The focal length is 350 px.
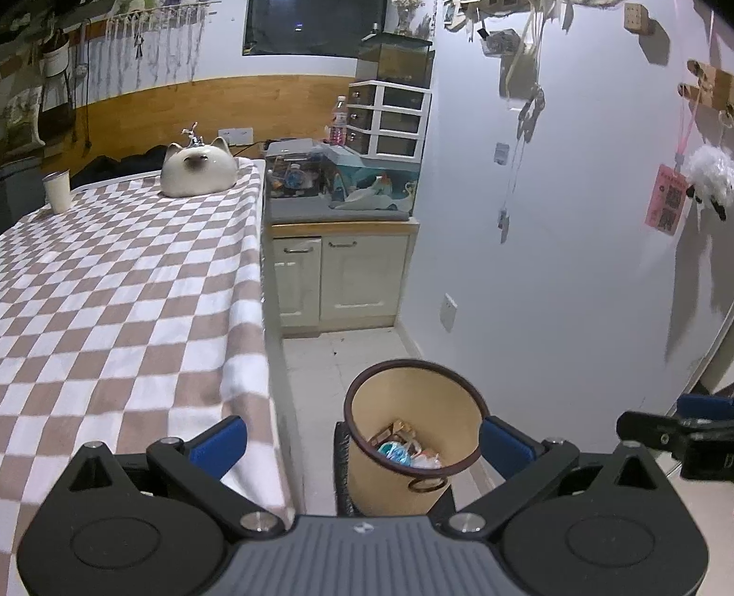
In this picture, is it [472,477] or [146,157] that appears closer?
[472,477]

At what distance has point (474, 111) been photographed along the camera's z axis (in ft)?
2.949

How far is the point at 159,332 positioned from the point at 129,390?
0.248ft

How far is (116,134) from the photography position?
126.6 cm

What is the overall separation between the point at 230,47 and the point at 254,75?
0.201 metres

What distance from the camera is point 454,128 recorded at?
1.014 meters

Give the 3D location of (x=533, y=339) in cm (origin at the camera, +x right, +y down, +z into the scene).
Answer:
(39.0, 8.9, 75.4)

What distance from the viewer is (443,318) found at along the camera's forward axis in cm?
118.1

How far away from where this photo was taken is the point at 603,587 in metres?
0.030

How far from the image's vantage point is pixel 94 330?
10.67 inches

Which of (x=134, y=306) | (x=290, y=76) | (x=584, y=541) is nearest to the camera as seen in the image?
(x=584, y=541)

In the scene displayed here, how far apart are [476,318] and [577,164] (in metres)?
0.537

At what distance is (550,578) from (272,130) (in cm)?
179.3

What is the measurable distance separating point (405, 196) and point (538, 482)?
1.337 m

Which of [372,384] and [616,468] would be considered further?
[372,384]

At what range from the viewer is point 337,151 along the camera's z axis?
4.060 ft

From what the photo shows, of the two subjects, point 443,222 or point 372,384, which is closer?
point 372,384

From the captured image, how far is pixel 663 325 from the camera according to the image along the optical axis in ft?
1.372

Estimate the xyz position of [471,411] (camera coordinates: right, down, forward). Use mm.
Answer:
(189, 200, 590)

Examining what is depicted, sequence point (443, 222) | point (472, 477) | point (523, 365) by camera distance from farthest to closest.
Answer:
point (443, 222) → point (472, 477) → point (523, 365)

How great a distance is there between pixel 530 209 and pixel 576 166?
17.2 centimetres

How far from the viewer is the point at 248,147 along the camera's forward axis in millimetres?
1530

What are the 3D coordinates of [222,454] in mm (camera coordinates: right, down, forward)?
(-52, 54, 108)
